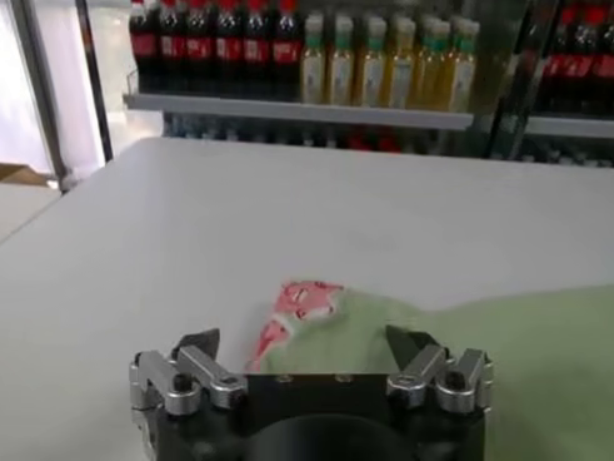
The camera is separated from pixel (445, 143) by 120.1 centimetres.
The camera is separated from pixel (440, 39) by 97.9 centimetres.
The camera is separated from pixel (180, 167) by 47.6 centimetres.
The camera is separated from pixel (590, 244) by 38.4 centimetres.
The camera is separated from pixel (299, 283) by 29.1 centimetres.
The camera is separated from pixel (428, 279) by 32.3 centimetres.
